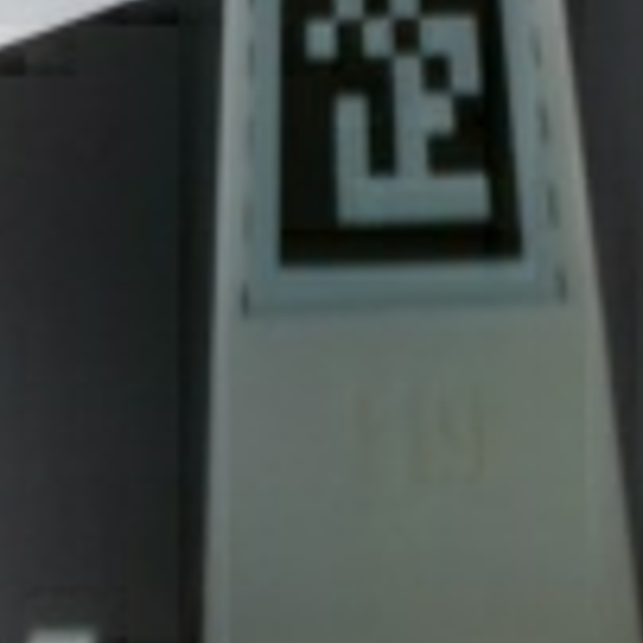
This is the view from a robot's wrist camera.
In this photo, of the spot at pixel <22, 28> and the spot at pixel <627, 340>, the one closer to the camera is the spot at pixel <22, 28>.
The distance between the lens and the spot at pixel <155, 327> is 11.1 inches.
From where the picture was taken, the spot at pixel <620, 366> is about 12.1 inches away.
The spot at pixel <22, 28> lies at a distance from the spot at pixel <627, 340> of about 7.4 inches.
The spot at pixel <111, 257> is at a depth of 10.6 inches.
From the viewpoint of this photo, the spot at pixel <92, 85> is 9.6 inches away.
The depth of the spot at pixel <143, 238> is 10.5 inches.
